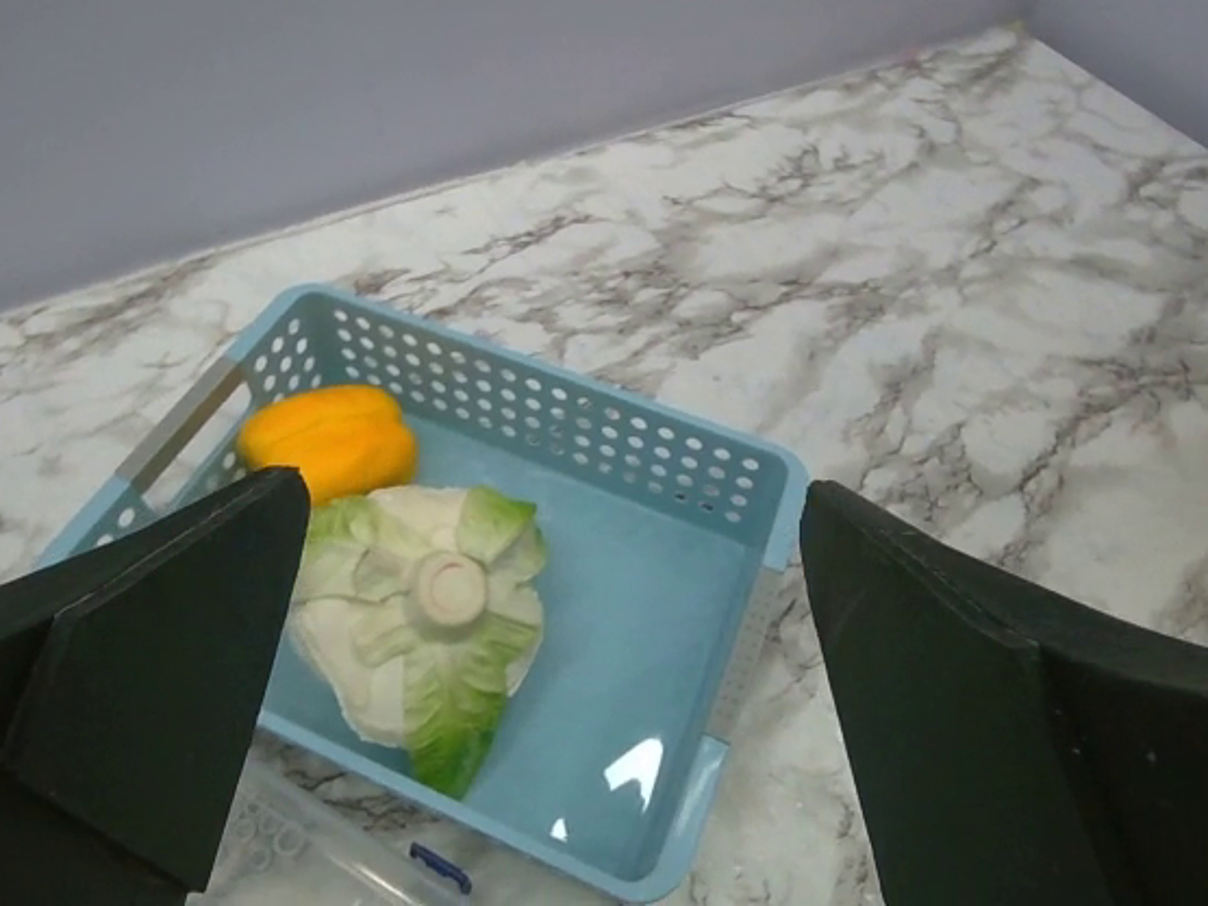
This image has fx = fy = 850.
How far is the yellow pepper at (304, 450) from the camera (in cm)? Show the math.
Physical size ≈ 7.9 cm
Opposite edges: (249, 464), (405, 425)
Size in the image = sqrt((405 - 249)^2 + (464 - 425)^2) = 161 px
Depth = focal length * physical size / size in the image = 850 * 7.9 / 161 = 41.7 cm
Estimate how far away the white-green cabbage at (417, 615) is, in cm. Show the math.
Physical size ≈ 11.4 cm
Opposite edges: (389, 744), (445, 489)
Size in the image = sqrt((445 - 389)^2 + (744 - 489)^2) = 261 px
Depth = focal length * physical size / size in the image = 850 * 11.4 / 261 = 37.1 cm
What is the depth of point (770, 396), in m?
0.539
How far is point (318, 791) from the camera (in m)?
0.389
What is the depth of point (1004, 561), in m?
0.470
